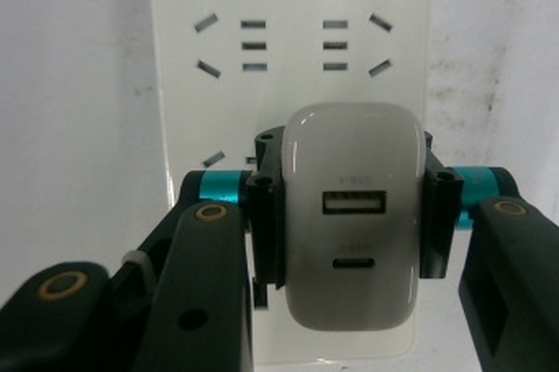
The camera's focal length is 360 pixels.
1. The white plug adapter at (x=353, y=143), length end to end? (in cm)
6.1
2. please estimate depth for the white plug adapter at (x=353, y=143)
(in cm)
8.8
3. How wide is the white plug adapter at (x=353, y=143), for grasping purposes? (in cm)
3.4
